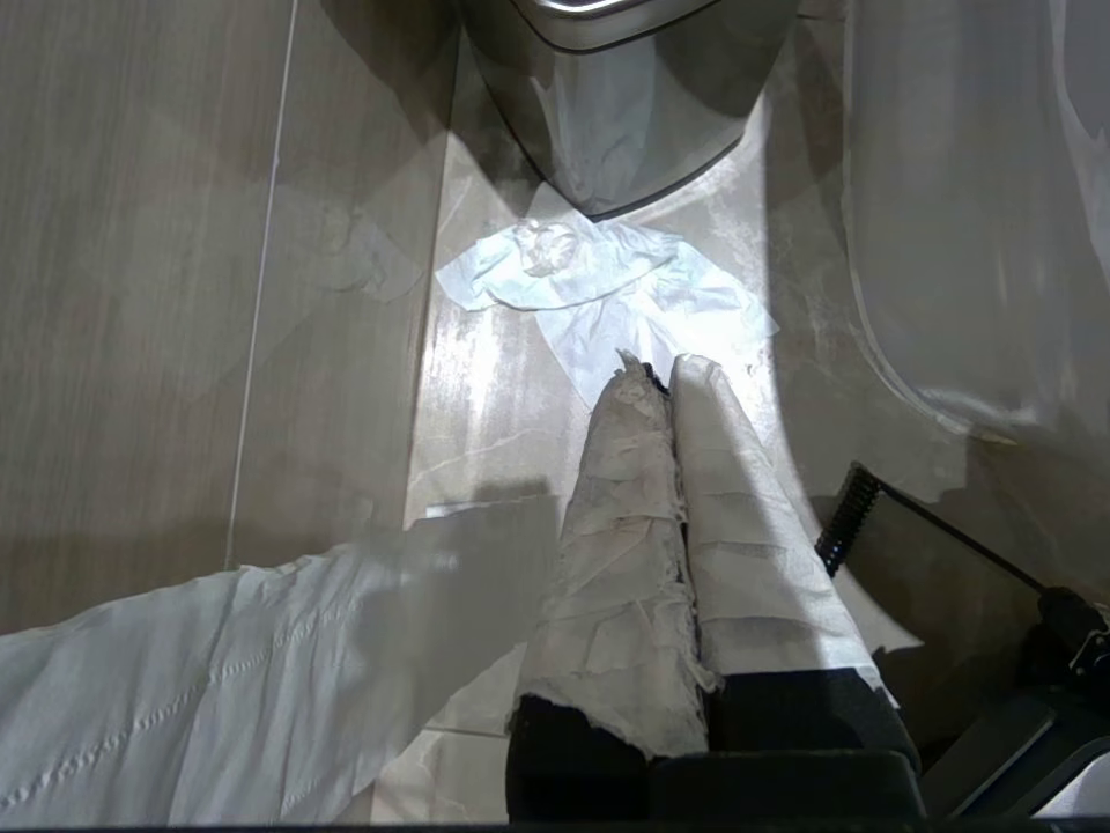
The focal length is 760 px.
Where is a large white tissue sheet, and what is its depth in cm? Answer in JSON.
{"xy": [620, 287], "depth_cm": 61.9}
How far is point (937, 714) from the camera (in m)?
0.621
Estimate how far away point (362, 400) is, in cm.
50.6
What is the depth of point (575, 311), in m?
0.624
